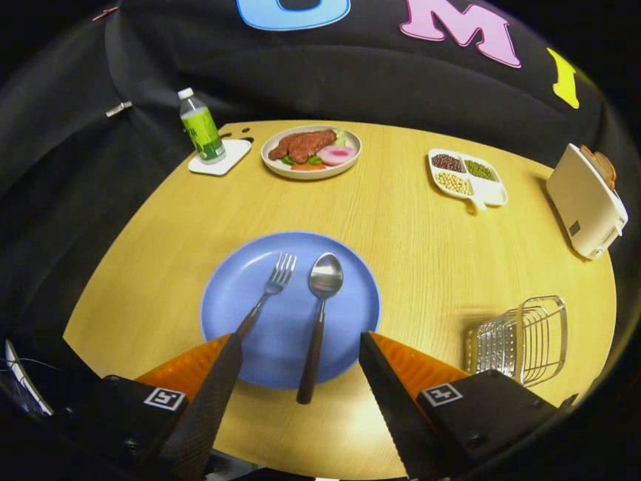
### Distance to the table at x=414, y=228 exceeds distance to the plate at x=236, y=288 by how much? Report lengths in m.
0.055

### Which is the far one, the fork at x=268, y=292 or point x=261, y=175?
point x=261, y=175

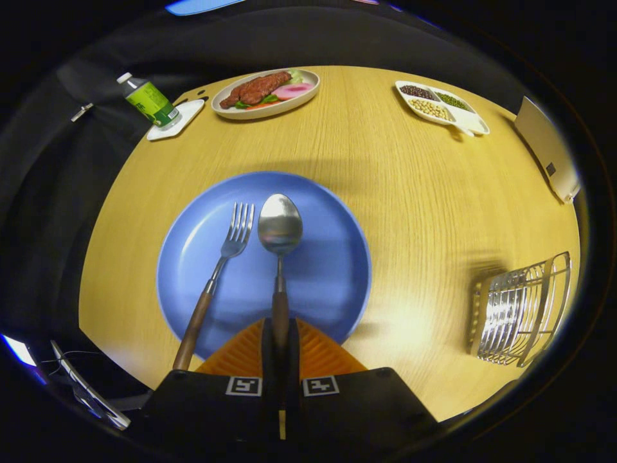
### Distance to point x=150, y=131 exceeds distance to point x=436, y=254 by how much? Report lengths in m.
0.164

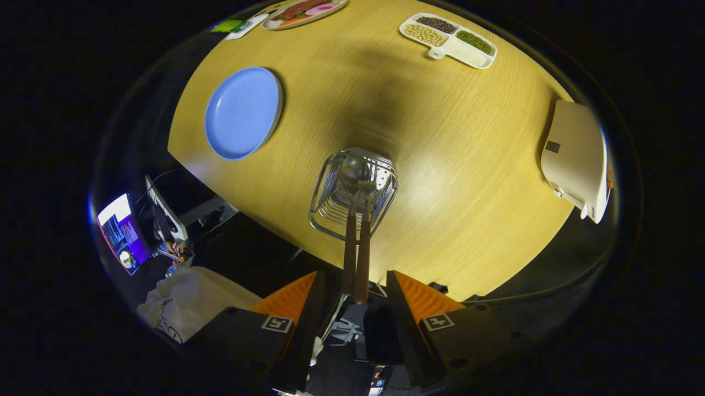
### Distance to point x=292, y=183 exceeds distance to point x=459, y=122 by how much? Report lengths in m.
0.091

